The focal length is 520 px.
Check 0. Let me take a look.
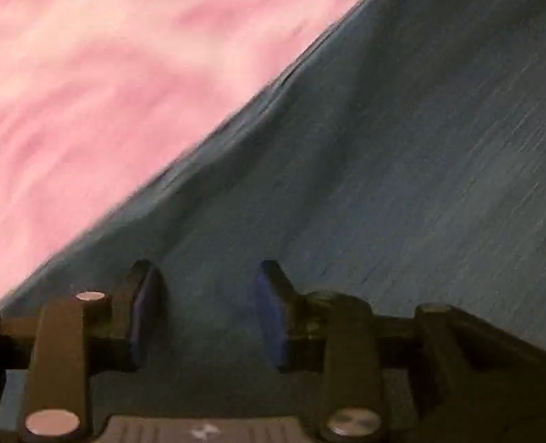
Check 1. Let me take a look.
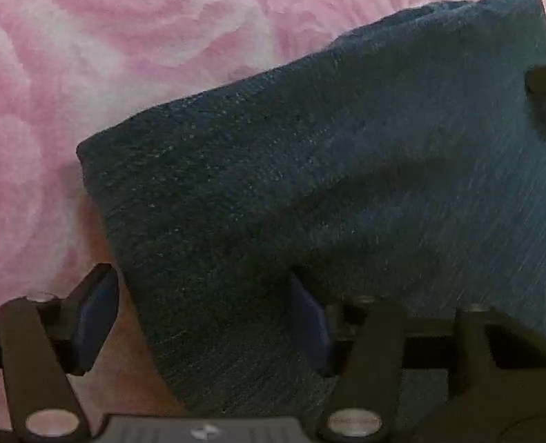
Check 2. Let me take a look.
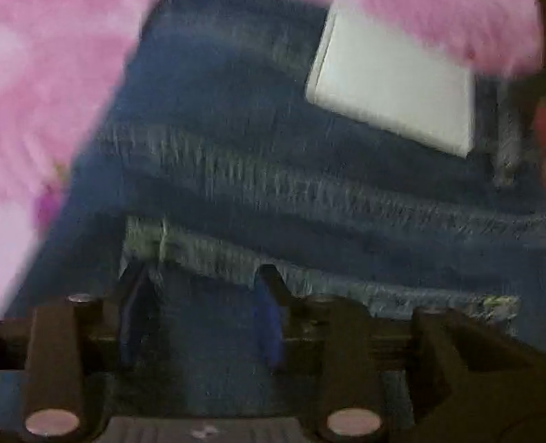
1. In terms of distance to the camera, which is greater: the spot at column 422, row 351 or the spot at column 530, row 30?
For the spot at column 422, row 351 versus the spot at column 530, row 30, the deeper object is the spot at column 530, row 30.
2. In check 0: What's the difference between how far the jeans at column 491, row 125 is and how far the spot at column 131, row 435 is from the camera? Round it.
The depth gap between the spot at column 131, row 435 and the farther jeans at column 491, row 125 is 9 cm.
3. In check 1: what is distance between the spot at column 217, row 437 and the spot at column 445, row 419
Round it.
Measured in 3D, the distance from the spot at column 217, row 437 to the spot at column 445, row 419 is 3 cm.
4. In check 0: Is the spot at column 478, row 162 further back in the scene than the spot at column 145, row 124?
no
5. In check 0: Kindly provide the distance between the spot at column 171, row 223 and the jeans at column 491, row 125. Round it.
As the crow flies, the spot at column 171, row 223 to the jeans at column 491, row 125 is 11 cm.
